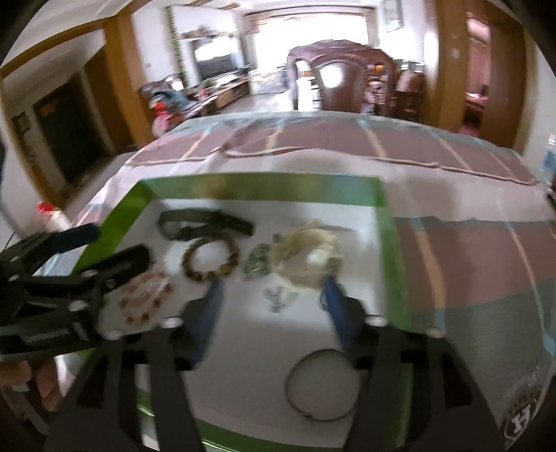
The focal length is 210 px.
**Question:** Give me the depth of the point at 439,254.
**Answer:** 18.4 centimetres.

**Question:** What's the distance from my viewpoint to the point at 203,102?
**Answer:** 280.8 centimetres.

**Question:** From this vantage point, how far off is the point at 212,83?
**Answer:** 314.8 centimetres.

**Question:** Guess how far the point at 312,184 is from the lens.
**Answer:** 19.1 centimetres.

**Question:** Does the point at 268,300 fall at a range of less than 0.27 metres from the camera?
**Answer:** Yep.

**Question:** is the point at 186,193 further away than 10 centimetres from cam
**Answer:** Yep.

